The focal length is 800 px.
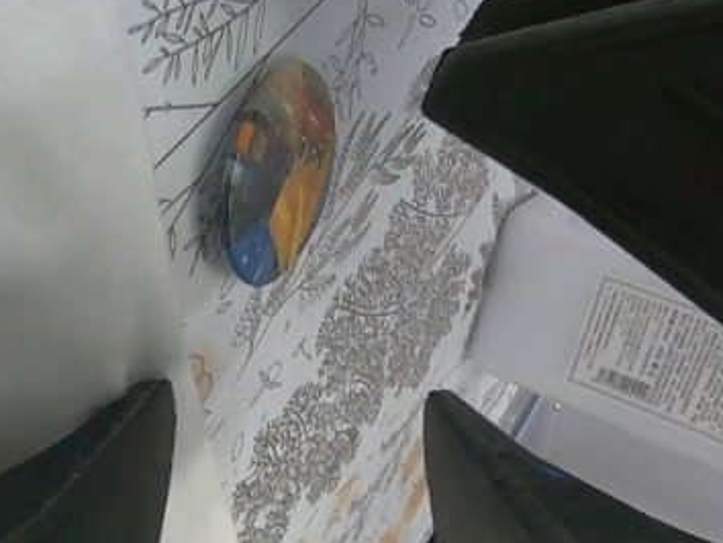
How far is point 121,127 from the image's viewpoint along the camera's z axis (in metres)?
0.12

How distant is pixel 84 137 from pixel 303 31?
0.193 ft

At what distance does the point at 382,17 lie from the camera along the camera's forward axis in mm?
180

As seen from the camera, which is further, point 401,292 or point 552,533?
point 401,292

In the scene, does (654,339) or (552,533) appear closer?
(552,533)

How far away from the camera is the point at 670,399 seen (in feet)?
1.01

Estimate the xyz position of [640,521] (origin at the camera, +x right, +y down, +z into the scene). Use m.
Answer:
(0.030, 0.027, 0.087)

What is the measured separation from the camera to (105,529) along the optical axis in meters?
0.10

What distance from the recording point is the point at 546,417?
0.63 meters

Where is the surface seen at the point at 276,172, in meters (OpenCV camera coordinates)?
(-0.016, -0.018, 0.151)

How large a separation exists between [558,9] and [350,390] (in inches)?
5.13

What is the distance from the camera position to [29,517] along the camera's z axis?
0.264 ft

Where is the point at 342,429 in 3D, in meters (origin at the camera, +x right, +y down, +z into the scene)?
(-0.006, 0.050, 0.250)

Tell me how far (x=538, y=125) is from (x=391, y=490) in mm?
226

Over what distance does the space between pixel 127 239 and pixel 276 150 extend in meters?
0.04

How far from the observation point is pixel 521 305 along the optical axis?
329 millimetres

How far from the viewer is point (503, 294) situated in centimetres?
33.2

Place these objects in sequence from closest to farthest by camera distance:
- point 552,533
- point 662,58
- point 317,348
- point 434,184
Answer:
point 552,533, point 662,58, point 317,348, point 434,184

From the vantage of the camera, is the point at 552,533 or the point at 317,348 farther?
the point at 317,348

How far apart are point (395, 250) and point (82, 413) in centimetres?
12.5

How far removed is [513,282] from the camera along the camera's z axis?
328 millimetres

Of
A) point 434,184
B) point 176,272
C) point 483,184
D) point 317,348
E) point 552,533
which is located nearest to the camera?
point 552,533

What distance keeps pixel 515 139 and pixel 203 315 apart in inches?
2.70
